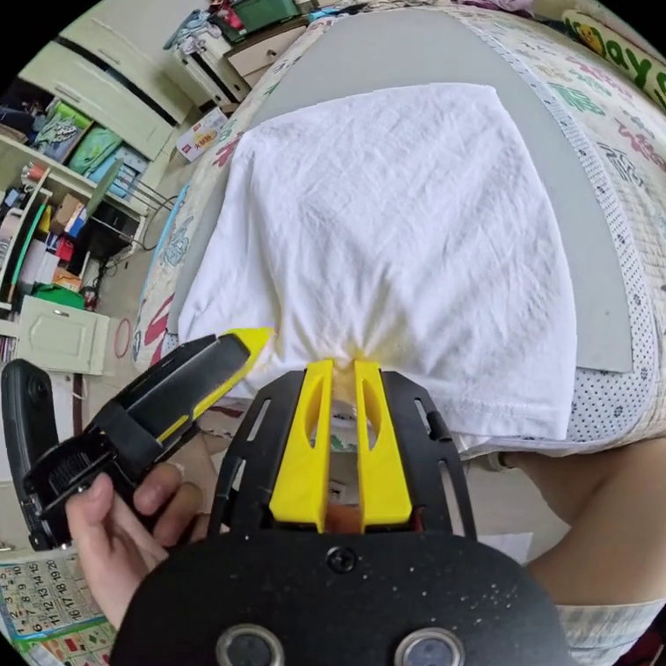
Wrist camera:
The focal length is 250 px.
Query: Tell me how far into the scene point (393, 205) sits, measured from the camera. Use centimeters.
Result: About 20.8 centimeters.
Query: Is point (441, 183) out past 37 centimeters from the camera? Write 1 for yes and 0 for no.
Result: 0
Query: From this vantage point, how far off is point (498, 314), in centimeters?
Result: 16.0 centimeters.
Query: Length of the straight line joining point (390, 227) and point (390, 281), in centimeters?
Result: It comes to 5.2 centimeters.
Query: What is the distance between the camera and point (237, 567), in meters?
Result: Maybe 0.036 meters.
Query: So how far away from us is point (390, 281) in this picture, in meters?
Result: Around 0.192 meters.
